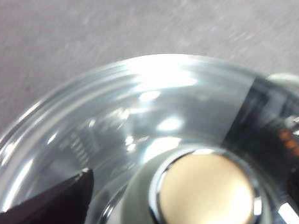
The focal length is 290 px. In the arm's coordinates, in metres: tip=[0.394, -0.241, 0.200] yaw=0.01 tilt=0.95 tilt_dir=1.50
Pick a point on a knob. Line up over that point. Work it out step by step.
Knob: pixel (204, 205)
Spot straight below the gripper: (192, 177)
Gap right in the image ≈ 0.005 m
Gap up in the image ≈ -0.014 m
Image right, in the arm's axes = (cos(yaw), sin(yaw)) = (cos(0.01), sin(0.01)) = (1.000, 0.010)
Image up, in the arm's axes = (-sin(yaw), cos(yaw)) = (-0.010, 1.000)
Move = gap right × image right + gap up × image up = 0.005 × (1.000, 0.010) + (-0.014) × (-0.010, 1.000) = (0.005, -0.014) m
Target = tip + move = (0.394, -0.241) + (0.005, -0.014) = (0.399, -0.255) m
Length of the move = √(0.005² + (-0.014)²) = 0.015 m
Lined up before the move (within 0.02 m)? 0.015 < 0.02, so yes
